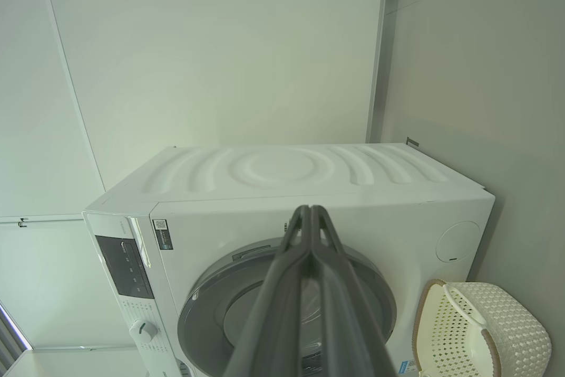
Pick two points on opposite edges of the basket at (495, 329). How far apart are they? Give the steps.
Actual size ≈ 26.0 cm
Opposite edges: (413, 329), (544, 329)
Size in pixels = 544 - 413 = 131 px
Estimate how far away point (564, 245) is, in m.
0.408
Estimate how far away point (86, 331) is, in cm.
131.7
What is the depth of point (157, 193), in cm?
55.0
